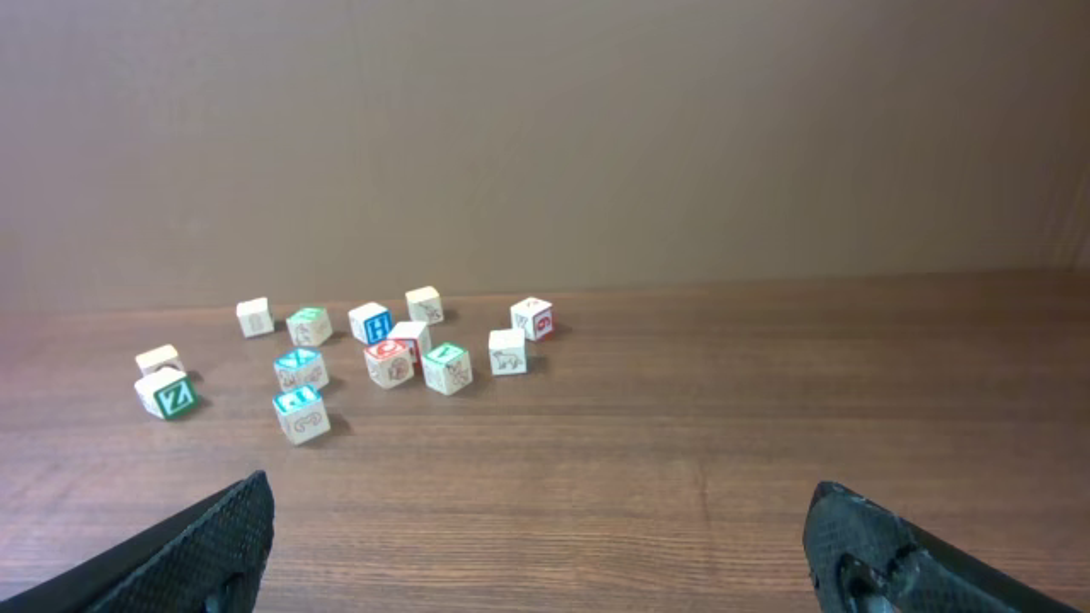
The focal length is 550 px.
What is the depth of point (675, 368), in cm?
46.5
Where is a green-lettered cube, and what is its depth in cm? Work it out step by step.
Pixel: (164, 389)
Edge pixels: (156, 372), (178, 415)
Size in the image = sqrt((178 - 156)^2 + (415 - 372)^2) = 48 px
True size: about 4.0 cm
Depth = focal length * true size / size in the image = 550 * 4.0 / 48 = 45.8 cm
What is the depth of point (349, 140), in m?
0.576
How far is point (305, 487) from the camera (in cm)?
37.4
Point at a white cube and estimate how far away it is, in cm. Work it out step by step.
Pixel: (504, 339)
Edge pixels: (506, 331), (509, 373)
Size in the image = sqrt((509 - 506)^2 + (373 - 331)^2) = 42 px
True size: about 3.7 cm
Depth = focal length * true size / size in the image = 550 * 3.7 / 42 = 48.5 cm
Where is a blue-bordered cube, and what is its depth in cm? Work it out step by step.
Pixel: (300, 407)
Edge pixels: (293, 390), (310, 438)
Size in the image = sqrt((310 - 293)^2 + (438 - 390)^2) = 51 px
True size: about 3.9 cm
Depth = focal length * true size / size in the image = 550 * 3.9 / 51 = 42.1 cm
